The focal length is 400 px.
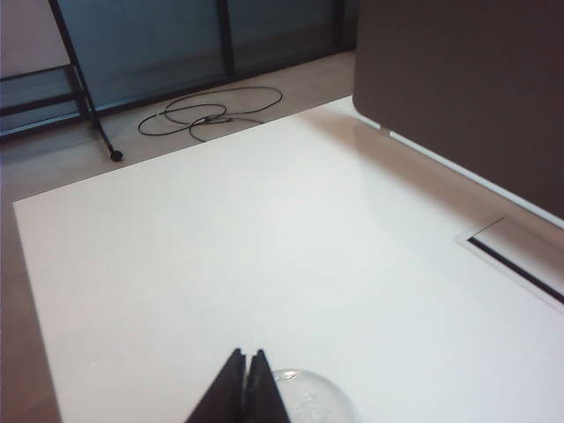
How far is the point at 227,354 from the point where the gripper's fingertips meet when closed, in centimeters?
39.9

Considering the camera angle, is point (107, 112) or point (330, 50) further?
point (330, 50)

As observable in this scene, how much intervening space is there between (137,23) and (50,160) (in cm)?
97.3

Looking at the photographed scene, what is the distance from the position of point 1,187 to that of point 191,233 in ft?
6.18

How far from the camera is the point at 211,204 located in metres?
0.70

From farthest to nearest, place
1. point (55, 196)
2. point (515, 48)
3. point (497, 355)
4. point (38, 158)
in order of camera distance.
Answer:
point (38, 158) → point (55, 196) → point (515, 48) → point (497, 355)

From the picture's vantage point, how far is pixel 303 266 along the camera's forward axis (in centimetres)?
57.3

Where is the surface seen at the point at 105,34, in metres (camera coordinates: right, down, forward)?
(-1.065, -1.028, 2.360)

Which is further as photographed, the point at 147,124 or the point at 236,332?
the point at 147,124

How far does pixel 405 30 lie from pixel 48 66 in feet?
5.30

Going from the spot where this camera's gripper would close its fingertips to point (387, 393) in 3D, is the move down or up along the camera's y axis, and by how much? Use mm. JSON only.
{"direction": "down", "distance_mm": 157}

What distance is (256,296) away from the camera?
0.53 m

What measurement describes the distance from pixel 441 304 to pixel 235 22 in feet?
9.23

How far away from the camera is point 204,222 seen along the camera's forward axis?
2.151 ft

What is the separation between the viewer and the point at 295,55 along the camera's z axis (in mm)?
3288

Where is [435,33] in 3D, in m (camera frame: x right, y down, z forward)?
(0.243, -0.290, 0.660)

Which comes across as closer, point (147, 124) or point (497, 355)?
point (497, 355)

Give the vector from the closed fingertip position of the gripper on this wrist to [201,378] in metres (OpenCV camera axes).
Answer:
(-0.086, 0.150, 0.351)

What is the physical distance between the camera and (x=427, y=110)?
73.6 centimetres

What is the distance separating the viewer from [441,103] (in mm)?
704

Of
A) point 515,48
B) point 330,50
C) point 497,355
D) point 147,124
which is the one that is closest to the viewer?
point 497,355

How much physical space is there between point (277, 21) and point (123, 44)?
1180mm

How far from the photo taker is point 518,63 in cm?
56.6

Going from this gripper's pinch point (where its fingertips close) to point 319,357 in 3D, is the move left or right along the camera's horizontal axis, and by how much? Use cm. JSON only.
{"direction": "right", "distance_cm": 4.6}

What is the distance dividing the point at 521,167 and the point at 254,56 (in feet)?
9.12

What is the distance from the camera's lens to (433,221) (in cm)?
63.9

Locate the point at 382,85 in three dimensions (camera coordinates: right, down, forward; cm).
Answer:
(19.3, -25.1, 81.1)
